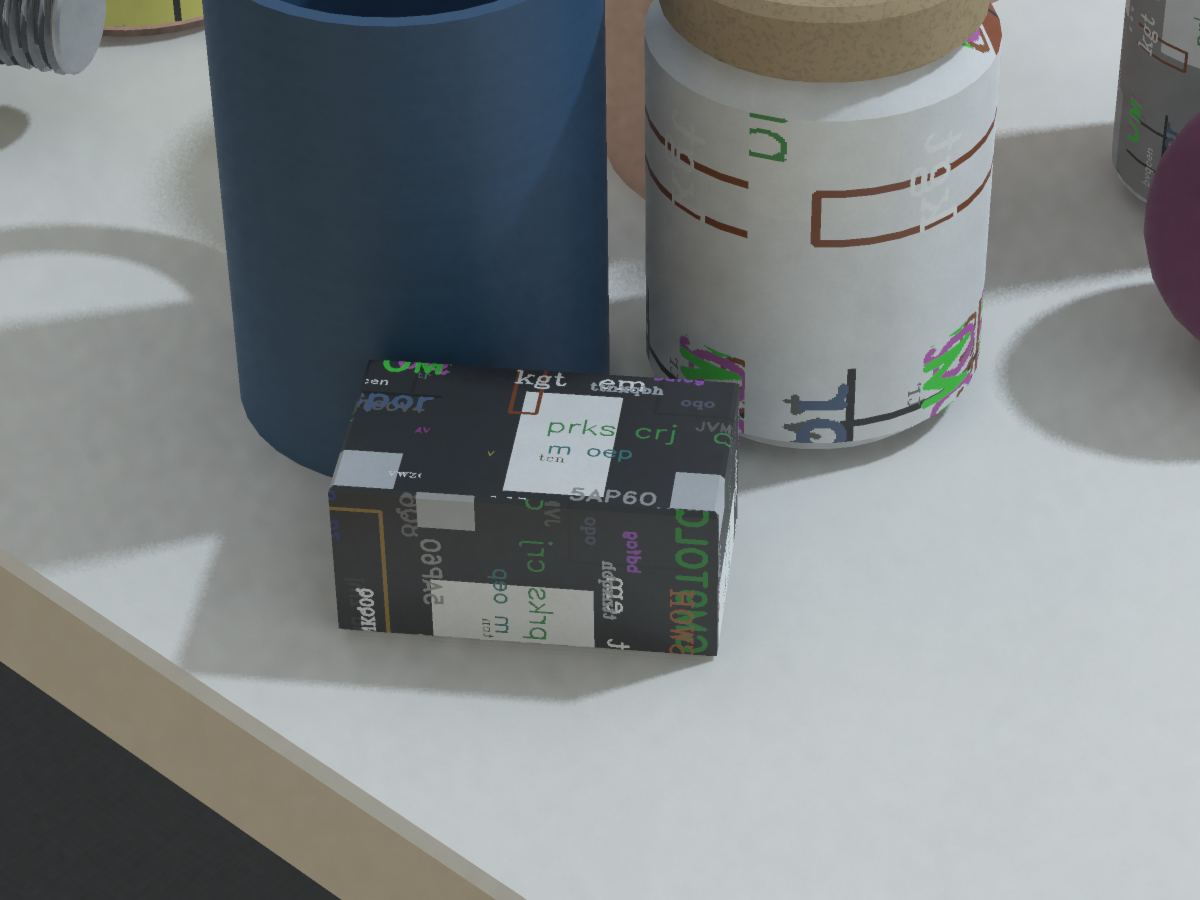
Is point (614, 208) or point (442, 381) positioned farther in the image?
point (614, 208)

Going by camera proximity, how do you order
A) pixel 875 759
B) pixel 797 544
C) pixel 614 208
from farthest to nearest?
pixel 614 208, pixel 797 544, pixel 875 759

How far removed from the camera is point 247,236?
0.599m

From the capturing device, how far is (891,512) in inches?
23.92

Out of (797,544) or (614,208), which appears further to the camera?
(614,208)

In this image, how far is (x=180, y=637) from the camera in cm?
58.2

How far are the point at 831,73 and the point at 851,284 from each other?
4.3 cm

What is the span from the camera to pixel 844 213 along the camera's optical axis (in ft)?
1.915

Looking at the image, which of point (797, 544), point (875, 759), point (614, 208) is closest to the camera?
point (875, 759)

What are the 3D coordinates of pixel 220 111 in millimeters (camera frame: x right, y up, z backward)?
(-68, 61, -590)

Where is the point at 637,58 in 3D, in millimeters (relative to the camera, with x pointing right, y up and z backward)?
(8, 80, -674)

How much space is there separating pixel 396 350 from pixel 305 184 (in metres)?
0.036

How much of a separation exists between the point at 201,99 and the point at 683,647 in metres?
0.214

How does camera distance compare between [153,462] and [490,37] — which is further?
[153,462]

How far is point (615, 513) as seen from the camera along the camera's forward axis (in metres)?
0.558

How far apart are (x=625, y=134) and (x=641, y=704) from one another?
0.165 m

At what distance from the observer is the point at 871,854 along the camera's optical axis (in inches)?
21.13

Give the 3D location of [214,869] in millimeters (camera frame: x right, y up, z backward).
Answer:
(-181, -197, -1547)

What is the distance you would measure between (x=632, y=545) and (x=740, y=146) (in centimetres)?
7.4

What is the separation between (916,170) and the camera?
583mm

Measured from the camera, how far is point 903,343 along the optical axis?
0.605 meters

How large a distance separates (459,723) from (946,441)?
119mm

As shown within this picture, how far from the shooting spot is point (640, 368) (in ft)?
2.114
